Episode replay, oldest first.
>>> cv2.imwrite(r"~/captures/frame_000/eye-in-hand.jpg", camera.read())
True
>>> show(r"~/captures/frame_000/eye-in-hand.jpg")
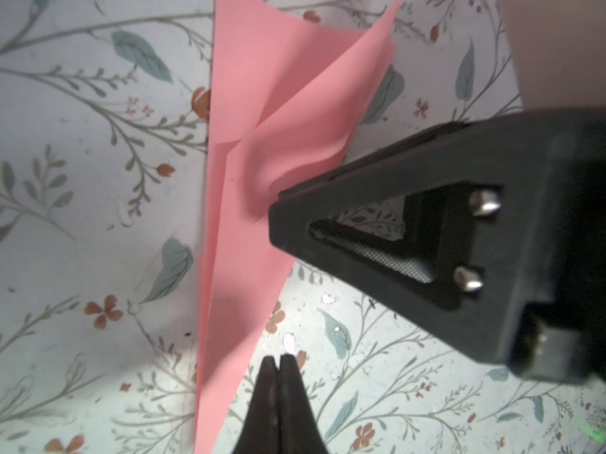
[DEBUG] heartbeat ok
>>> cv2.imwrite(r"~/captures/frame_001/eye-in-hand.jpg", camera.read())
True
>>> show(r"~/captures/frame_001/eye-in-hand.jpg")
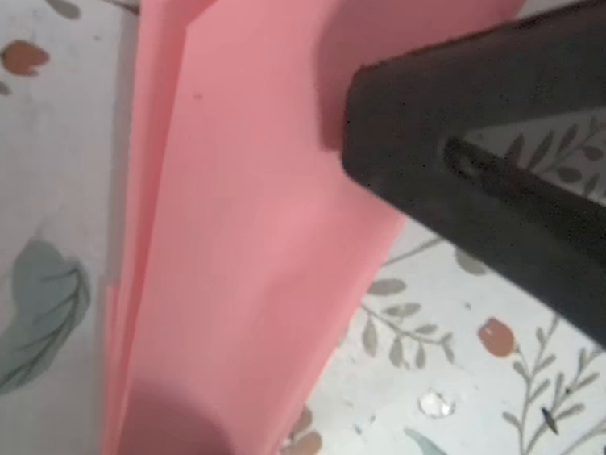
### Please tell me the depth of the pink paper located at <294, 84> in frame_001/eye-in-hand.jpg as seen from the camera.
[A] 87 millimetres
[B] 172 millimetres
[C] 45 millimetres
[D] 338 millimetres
A

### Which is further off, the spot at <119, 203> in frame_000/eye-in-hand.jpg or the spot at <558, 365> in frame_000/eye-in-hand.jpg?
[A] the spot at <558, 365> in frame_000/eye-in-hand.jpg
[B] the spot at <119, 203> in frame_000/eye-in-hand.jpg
B

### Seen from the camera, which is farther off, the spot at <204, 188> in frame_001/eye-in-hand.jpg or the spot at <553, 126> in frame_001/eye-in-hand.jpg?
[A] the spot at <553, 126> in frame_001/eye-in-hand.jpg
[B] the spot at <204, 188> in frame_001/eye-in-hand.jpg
A

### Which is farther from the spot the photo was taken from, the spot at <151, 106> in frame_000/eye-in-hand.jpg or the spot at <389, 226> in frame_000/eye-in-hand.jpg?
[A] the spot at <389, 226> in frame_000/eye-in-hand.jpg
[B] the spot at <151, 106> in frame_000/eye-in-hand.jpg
A

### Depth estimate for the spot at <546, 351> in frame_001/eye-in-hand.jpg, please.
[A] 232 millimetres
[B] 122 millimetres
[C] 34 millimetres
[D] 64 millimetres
B

